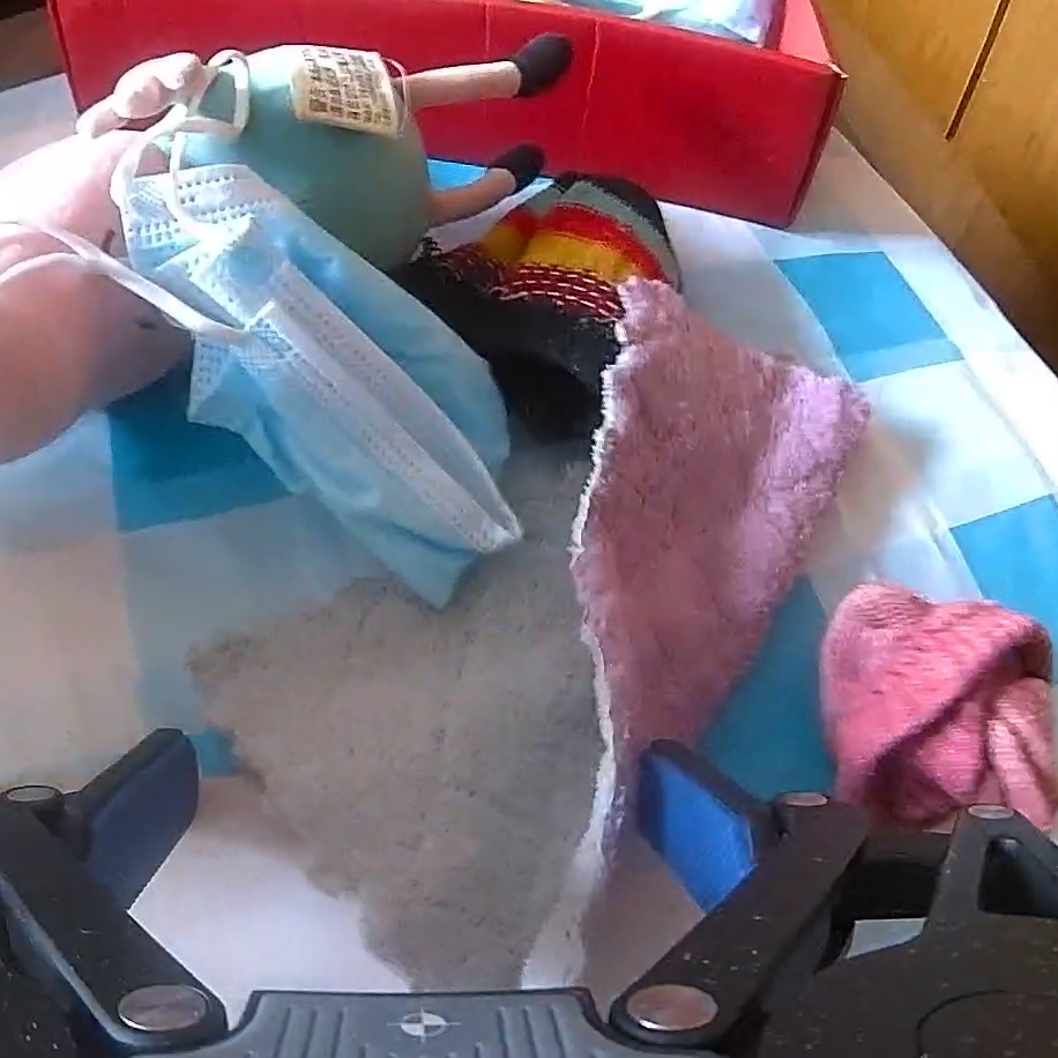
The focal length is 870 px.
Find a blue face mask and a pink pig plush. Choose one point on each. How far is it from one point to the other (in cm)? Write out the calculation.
Blue face mask: pixel (369, 407), depth ≈ 17.0 cm
Pink pig plush: pixel (22, 338), depth ≈ 15.6 cm
Offset in the image plane ≈ 7.1 cm
Depth offset = 17.0 − 15.6 = 1.4 cm
Straight-line distance = √(offset in the image plane² + depth offset²) = √(7.1² + 1.4²) = 7.2 cm
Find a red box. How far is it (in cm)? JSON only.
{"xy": [722, 125], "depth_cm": 24.0}
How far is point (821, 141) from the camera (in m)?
0.23
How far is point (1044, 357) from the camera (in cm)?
50.9
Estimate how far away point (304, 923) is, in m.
0.15
